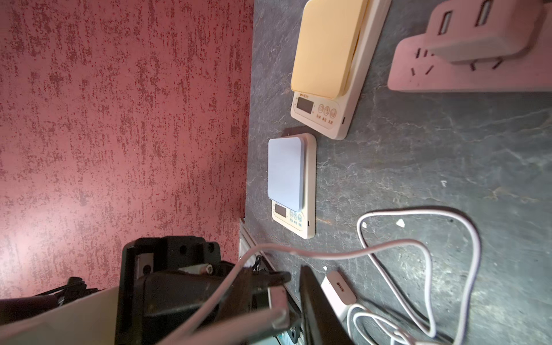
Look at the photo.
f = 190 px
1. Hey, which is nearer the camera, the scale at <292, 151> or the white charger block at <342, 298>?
white charger block
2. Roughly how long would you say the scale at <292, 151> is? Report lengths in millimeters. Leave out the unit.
175
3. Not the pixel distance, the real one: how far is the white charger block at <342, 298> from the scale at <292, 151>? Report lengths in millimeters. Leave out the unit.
221
